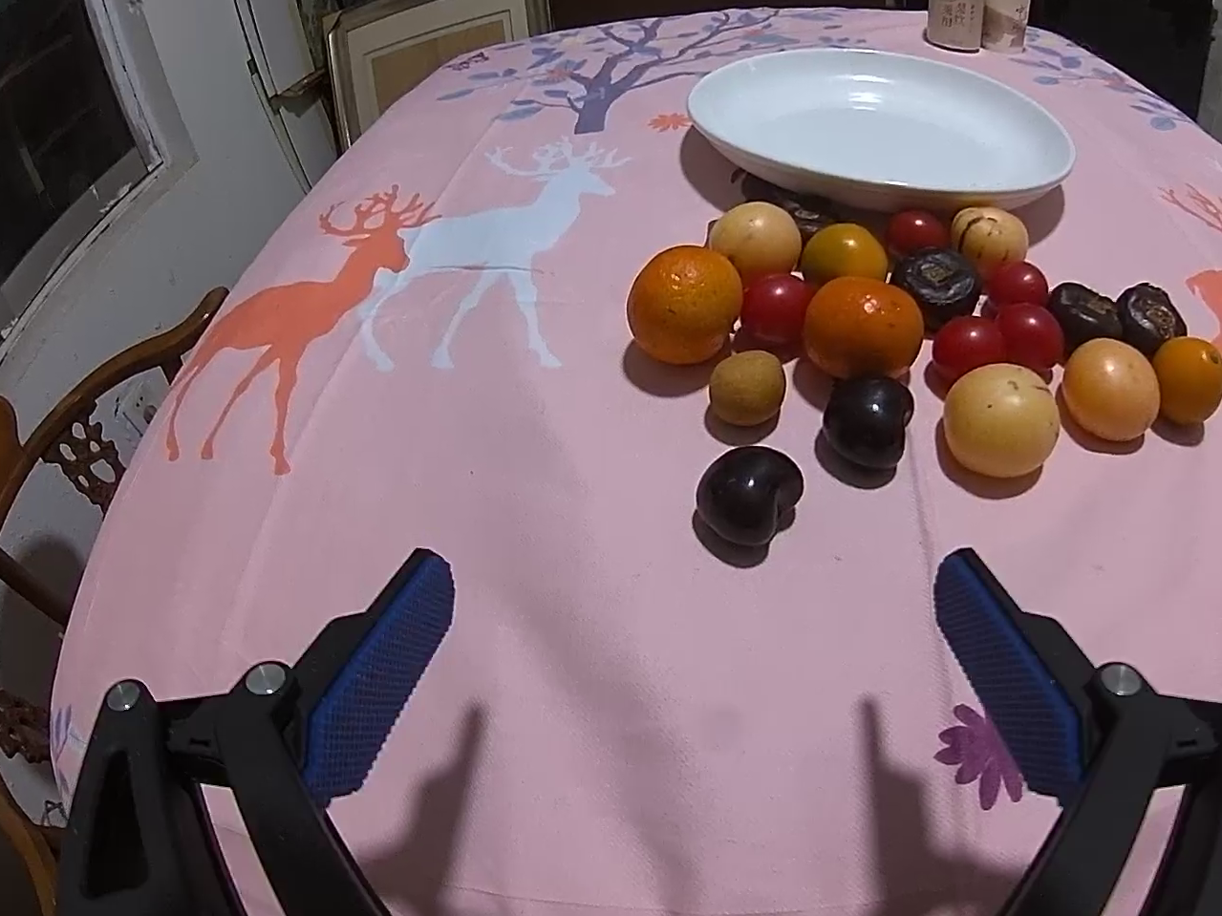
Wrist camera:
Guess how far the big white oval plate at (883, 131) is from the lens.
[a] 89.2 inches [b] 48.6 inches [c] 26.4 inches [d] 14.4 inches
[d]
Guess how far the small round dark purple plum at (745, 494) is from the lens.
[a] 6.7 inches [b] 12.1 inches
[a]
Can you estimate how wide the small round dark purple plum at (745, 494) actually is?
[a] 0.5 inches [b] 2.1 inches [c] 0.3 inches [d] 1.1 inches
[d]
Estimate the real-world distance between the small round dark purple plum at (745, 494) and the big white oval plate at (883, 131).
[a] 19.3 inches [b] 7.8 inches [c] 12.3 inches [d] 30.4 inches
[c]
